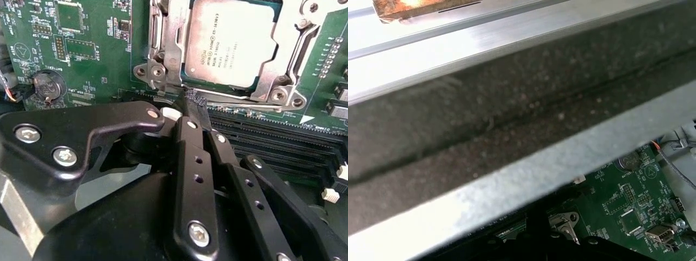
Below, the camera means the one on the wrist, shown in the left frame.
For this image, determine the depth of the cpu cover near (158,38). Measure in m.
around 0.139 meters
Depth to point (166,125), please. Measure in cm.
around 11.9 centimeters
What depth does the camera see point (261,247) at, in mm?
around 70 millimeters
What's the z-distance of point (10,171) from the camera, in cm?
around 6.9 centimeters
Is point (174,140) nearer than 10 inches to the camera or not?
yep
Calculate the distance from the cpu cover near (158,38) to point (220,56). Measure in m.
around 0.035 meters
